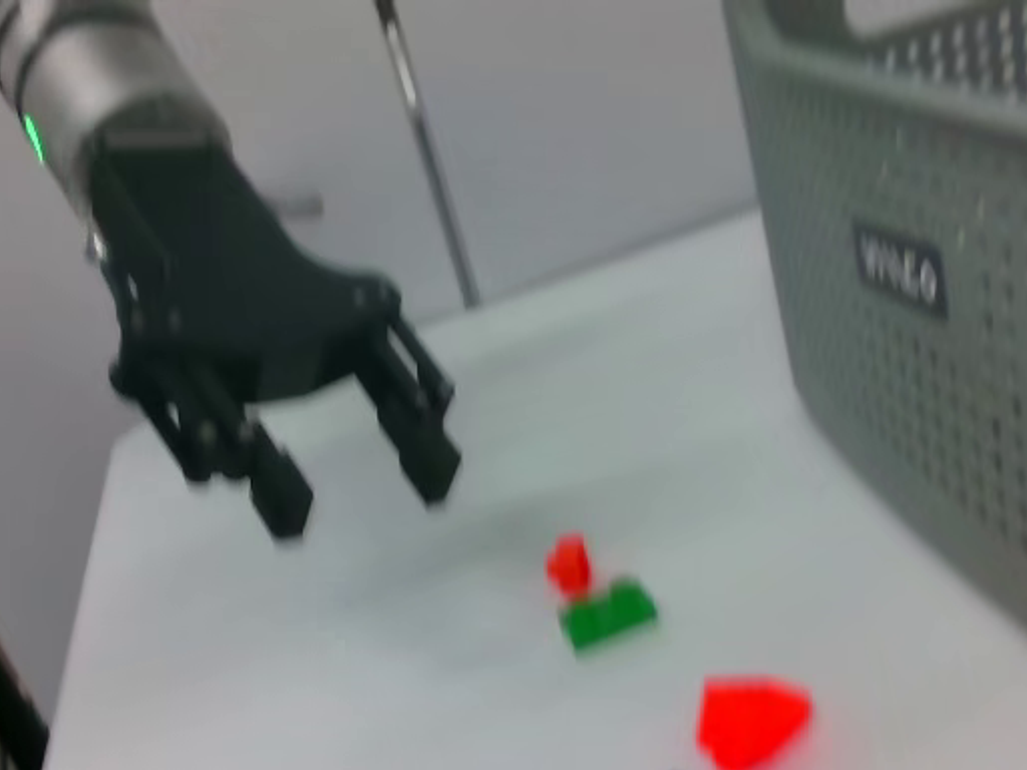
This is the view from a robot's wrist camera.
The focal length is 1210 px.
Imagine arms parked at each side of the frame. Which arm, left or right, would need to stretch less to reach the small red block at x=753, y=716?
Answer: right
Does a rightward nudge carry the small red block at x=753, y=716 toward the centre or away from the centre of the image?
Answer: away from the centre
